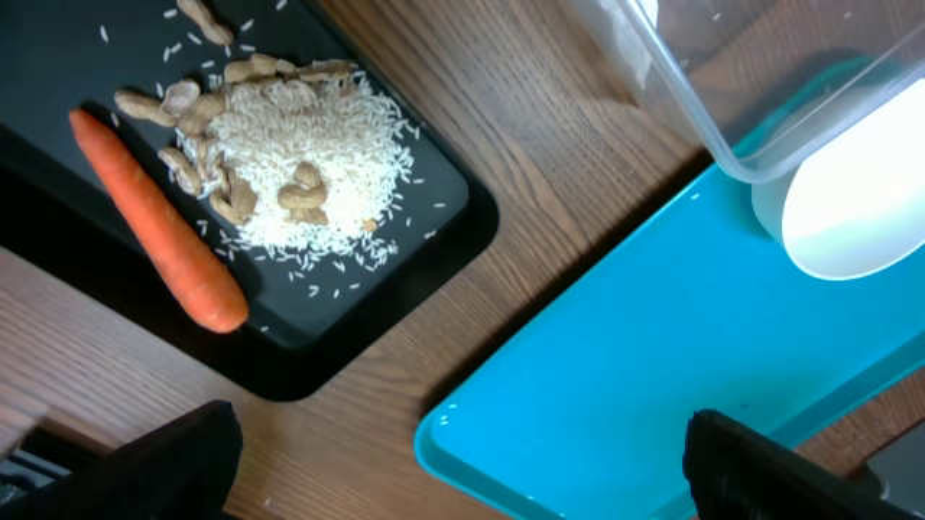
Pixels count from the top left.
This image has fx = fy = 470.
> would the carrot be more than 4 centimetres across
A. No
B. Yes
A.
